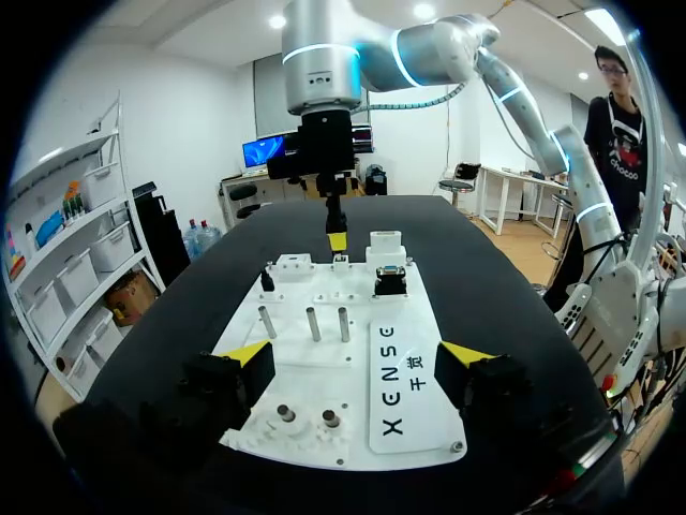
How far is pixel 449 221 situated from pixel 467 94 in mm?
3055

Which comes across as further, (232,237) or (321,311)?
(232,237)

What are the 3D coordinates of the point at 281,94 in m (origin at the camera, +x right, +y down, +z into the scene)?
(-1.068, -2.479, 2.550)

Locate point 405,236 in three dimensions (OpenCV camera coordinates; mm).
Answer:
(111, -54, 468)

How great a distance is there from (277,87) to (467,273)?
3654 mm

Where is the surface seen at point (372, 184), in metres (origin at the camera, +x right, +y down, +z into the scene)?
(0.237, -0.973, 2.691)

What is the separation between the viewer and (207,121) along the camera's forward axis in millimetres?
1855

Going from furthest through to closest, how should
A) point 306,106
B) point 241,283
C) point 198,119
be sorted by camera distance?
1. point 198,119
2. point 241,283
3. point 306,106

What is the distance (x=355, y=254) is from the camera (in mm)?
406

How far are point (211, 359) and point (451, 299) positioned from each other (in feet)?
0.909

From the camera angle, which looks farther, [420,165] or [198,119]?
[420,165]

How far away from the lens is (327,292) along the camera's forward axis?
30.2 cm

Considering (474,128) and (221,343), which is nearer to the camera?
(221,343)

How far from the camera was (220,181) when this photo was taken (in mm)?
2328

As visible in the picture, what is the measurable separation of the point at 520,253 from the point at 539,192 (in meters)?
1.557

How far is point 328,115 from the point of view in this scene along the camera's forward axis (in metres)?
0.221

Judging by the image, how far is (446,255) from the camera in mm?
385

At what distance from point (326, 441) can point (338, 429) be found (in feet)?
0.066

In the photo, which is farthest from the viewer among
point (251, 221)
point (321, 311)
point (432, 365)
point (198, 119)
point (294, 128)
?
point (294, 128)

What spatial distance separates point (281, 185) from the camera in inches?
112.00

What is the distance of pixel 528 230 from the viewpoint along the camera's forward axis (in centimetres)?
254.4

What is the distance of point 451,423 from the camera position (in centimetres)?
12.9

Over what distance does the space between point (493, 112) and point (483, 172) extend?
34.11 inches
